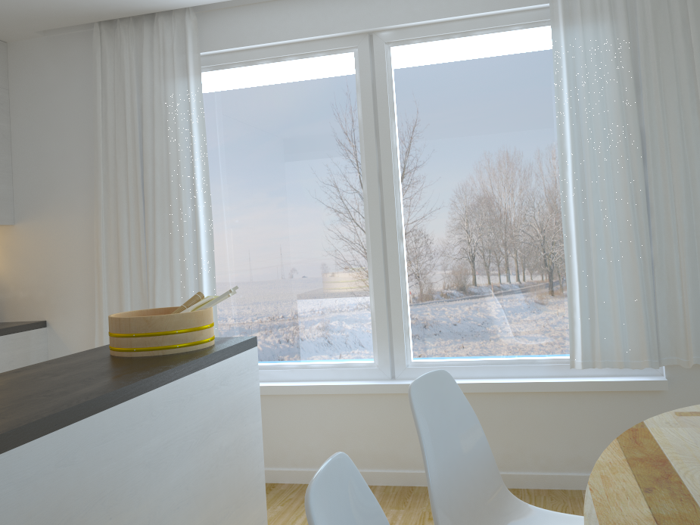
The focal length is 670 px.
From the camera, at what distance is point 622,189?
321 cm

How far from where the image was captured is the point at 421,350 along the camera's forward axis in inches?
145

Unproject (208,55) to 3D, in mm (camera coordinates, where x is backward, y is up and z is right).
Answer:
(-3888, 1220, -835)

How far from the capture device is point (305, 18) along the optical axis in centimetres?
367

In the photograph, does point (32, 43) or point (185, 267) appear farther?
point (32, 43)

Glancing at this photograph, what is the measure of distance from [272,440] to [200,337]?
1.55m

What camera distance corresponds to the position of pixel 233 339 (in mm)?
2658

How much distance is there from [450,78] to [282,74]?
971 millimetres

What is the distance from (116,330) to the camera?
7.86 ft

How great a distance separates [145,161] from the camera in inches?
151

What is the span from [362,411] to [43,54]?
290 cm

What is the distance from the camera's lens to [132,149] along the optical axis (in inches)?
153

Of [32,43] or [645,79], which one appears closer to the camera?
[645,79]

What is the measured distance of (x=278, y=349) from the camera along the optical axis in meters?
3.89

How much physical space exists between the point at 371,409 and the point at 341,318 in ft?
1.70

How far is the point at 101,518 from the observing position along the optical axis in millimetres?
1707

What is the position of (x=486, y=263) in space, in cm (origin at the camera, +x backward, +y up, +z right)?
(-357, 0, 73)

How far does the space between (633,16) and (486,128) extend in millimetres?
893

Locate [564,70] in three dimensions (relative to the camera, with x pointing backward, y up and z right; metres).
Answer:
(-3.29, 0.96, 1.07)

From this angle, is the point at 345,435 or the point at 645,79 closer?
the point at 645,79

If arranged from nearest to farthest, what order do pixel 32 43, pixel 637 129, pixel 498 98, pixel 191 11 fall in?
pixel 637 129, pixel 498 98, pixel 191 11, pixel 32 43

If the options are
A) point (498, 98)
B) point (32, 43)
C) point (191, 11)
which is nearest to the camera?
point (498, 98)

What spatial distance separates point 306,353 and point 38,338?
1.64 metres
